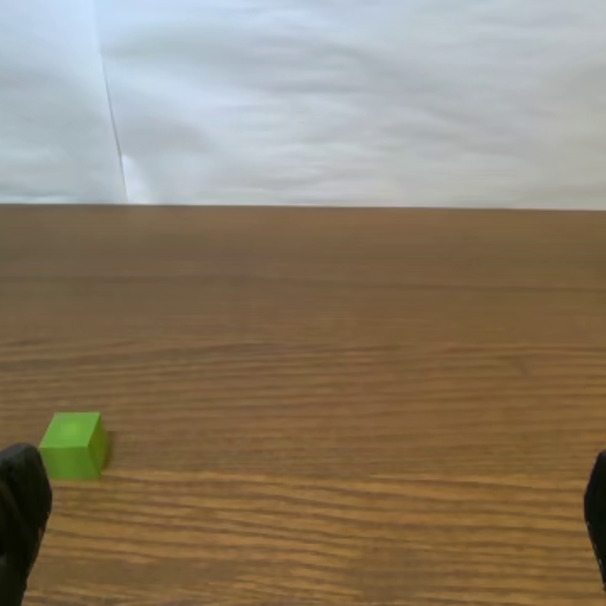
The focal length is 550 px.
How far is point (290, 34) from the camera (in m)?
0.52
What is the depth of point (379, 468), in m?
0.31
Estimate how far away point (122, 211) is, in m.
0.61
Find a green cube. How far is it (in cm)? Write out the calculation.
Location: (74, 438)
Edges: (73, 413), (73, 478)
Apparent size = 478 - 413 = 65 px
True size ≈ 3.6 cm
Distance from the camera = focal length · true size / apparent size = 550 · 3.6 / 65 = 30.5 cm
